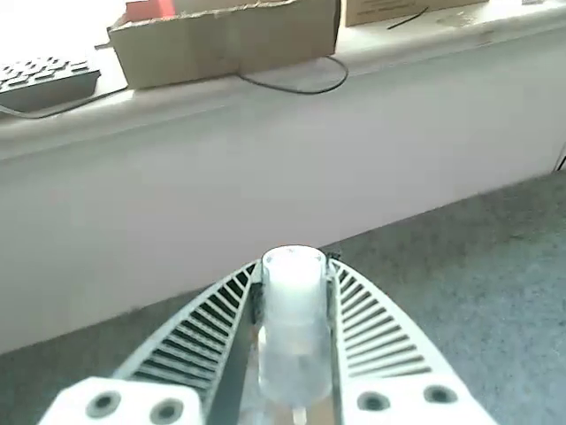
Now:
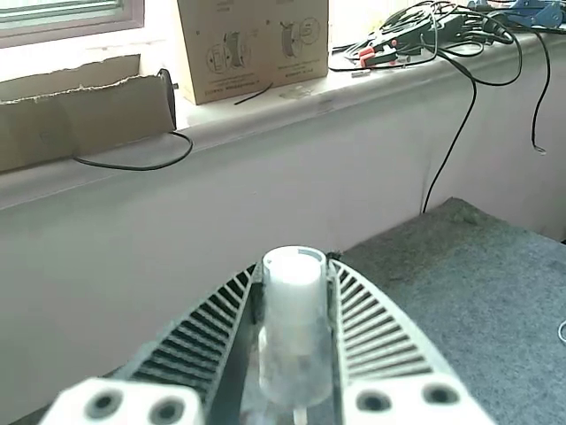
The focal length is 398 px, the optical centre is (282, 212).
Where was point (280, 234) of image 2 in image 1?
[402, 172]
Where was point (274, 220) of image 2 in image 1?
[400, 157]
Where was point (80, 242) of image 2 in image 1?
[225, 155]
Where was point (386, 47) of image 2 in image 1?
out of view
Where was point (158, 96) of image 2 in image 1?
[328, 16]
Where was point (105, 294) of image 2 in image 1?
[237, 206]
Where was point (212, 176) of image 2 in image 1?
[350, 105]
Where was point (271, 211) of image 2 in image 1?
[399, 148]
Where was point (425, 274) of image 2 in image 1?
[552, 237]
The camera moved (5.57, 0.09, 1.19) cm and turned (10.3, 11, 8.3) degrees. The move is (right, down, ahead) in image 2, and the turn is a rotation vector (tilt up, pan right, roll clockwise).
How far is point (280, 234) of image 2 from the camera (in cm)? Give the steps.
In image 1: (402, 172)
Lens distortion: small
Corrected for the turn = (402, 172) rotated by (-10.3, -11, -8.3) degrees = (320, 233)
Disparity in x = 320 - 280 = 40 px
Pixels from centre = 320 - 282 = 38 px
Depth = (focal length · move right - pixels from centre · move ahead) / disparity = (398 · 5.57 - 38 · 1.19) / 40 = (2216.86 - 45.22) / 40 = 2171.64 / 40 = 54.3 cm
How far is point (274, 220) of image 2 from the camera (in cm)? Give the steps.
In image 1: (400, 157)
Lens distortion: small
Corrected for the turn = (400, 157) rotated by (-10.3, -11, -8.3) degrees = (316, 219)
Disparity in x = 316 - 274 = 42 px
Pixels from centre = 316 - 282 = 34 px
Depth = (focal length · move right - pixels from centre · move ahead) / disparity = (398 · 5.57 - 34 · 1.19) / 42 = (2216.86 - 40.46) / 42 = 2176.4 / 42 = 51.8 cm
